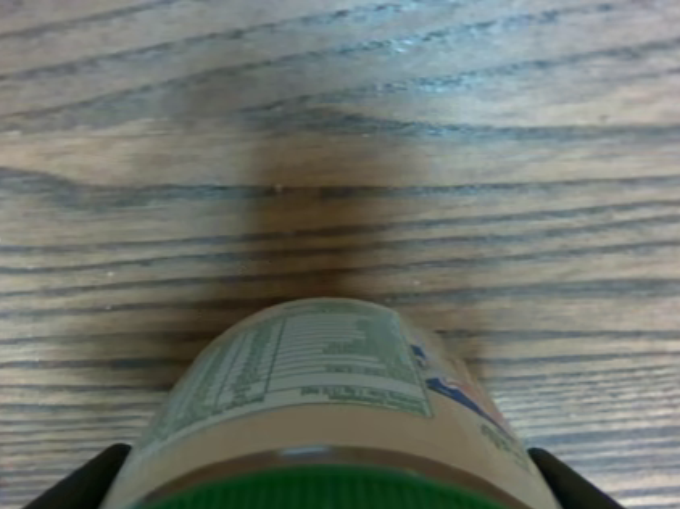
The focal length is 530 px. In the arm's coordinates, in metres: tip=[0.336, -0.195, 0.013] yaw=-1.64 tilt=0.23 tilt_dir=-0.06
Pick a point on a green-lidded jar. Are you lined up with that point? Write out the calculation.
Green-lidded jar: pixel (327, 464)
Spot straight below the gripper: (319, 424)
Offset right in the image ≈ 0.001 m
Offset up in the image ≈ 0.022 m, after correcting for the viewing angle (in raw pixels, the point is below the landing spot)
Image right, in the arm's axes = (cos(yaw), sin(yaw)) = (cos(-1.64), sin(-1.64)) = (-0.069, -0.998)
Image up, in the arm's axes = (-sin(yaw), cos(yaw)) = (0.998, -0.069)
Move = offset right × image right + offset up × image up = 0.001 × (-0.069, -0.998) + 0.022 × (0.998, -0.069) = (0.022, -0.003) m
New position = tip + move = (0.336, -0.195) + (0.022, -0.003) = (0.358, -0.198) m
Length of the move = √(0.022² + (-0.003)²) = 0.022 m
Lined up (within 0.02 m)? 0.022 ≥ 0.02, so no
